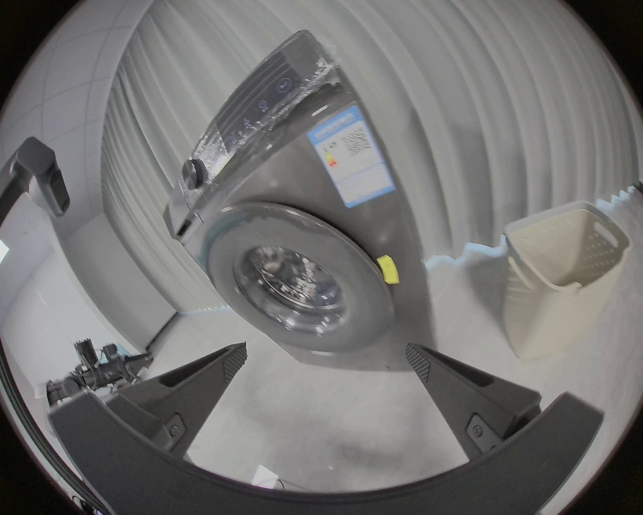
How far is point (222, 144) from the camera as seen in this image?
0.708 feet

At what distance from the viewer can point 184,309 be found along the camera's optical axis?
263.3cm

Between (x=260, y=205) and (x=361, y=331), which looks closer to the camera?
(x=260, y=205)

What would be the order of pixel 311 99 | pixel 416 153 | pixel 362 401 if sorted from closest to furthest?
pixel 311 99, pixel 362 401, pixel 416 153

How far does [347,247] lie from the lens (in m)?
0.270

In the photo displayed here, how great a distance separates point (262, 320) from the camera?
533 mm

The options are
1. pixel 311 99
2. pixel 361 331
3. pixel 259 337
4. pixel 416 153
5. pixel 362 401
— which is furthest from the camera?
pixel 259 337

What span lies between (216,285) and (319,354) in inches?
17.05

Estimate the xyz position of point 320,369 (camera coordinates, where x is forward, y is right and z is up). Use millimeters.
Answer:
(683, -7, -500)

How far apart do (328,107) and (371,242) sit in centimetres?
18.5

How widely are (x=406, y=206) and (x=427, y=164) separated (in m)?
0.583

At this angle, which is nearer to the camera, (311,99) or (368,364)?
(311,99)

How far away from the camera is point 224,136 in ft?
0.687

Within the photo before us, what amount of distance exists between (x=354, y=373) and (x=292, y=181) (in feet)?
2.274

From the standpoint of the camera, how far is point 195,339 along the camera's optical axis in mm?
1614

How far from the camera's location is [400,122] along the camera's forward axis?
52.9 centimetres

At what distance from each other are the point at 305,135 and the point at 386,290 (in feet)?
0.891

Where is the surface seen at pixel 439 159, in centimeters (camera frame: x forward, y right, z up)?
(54.5, 45.8, 38.2)

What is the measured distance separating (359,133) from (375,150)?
27mm

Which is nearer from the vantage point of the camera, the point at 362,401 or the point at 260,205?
the point at 260,205

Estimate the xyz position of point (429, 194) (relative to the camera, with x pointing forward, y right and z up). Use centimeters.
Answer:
(66.1, 46.9, 27.2)

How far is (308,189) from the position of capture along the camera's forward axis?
0.755 feet

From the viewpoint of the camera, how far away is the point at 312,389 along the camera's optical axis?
24.28 inches
